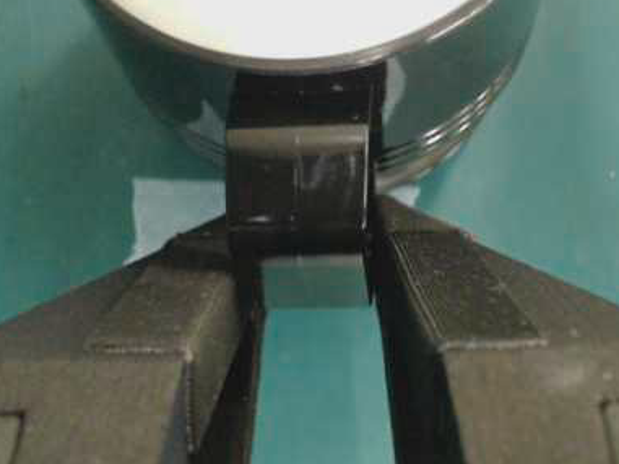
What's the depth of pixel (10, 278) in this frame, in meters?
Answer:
0.191 m
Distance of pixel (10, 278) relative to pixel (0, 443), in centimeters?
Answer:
11.3 cm
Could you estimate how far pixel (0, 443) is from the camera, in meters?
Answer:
0.082 m
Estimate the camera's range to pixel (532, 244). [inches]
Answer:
7.4 in
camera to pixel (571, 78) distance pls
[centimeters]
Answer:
19.3 cm
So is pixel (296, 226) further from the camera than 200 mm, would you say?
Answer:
no
